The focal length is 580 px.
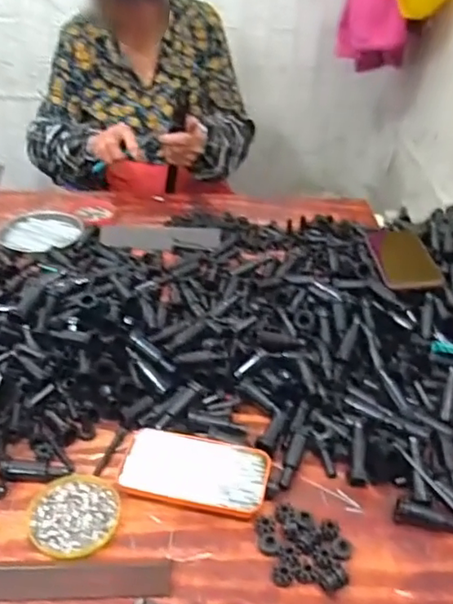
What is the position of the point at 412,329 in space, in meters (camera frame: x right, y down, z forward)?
(0.240, 0.036, 0.743)

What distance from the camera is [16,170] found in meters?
2.031

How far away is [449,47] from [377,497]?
114.8cm

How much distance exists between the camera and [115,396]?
633 mm

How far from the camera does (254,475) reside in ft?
1.828

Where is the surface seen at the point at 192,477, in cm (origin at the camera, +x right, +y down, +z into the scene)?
(-3.4, 17.3, 55.6)

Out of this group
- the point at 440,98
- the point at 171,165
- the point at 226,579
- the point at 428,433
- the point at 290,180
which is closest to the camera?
the point at 226,579

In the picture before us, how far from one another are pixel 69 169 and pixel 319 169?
3.530 ft

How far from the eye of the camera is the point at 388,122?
1.829 m

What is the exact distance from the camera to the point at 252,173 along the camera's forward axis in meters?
2.154

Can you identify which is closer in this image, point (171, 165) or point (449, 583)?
point (449, 583)

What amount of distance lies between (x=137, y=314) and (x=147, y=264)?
0.176 meters

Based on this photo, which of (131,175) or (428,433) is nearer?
(428,433)

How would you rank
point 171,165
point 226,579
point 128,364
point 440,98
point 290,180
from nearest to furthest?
point 226,579, point 128,364, point 171,165, point 440,98, point 290,180

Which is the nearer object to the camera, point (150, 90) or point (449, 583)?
point (449, 583)

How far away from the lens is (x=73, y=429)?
0.614 m

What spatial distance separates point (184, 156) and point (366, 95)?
3.094ft

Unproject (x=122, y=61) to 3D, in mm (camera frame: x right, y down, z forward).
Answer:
(-233, -533, 1329)

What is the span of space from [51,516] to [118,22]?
3.624ft

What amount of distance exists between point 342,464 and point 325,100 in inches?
61.88

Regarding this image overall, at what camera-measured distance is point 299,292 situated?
81.4 centimetres

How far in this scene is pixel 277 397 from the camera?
2.106 ft

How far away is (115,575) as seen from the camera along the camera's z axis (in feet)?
1.607
